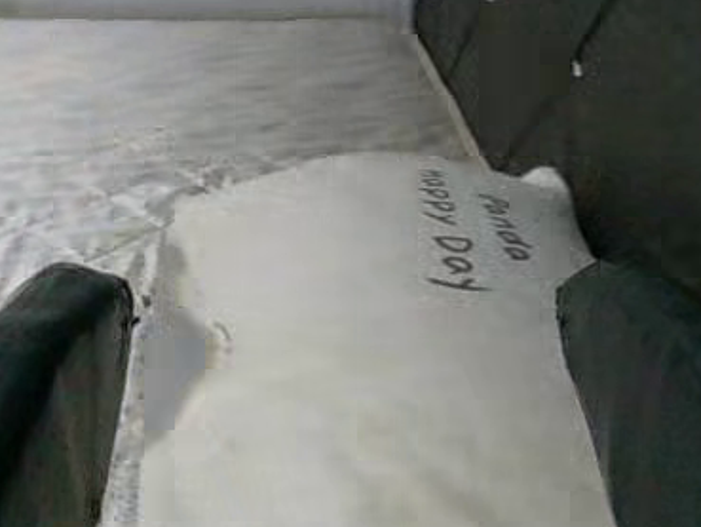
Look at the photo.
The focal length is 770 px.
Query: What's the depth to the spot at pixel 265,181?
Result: ~60.6cm.
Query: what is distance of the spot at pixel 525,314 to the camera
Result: ~42.0cm.
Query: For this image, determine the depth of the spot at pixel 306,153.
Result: ~91.0cm.
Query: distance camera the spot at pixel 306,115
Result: ~99.1cm.
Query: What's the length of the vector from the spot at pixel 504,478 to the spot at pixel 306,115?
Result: ~72.8cm.
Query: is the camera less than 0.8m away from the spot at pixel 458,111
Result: Nope.
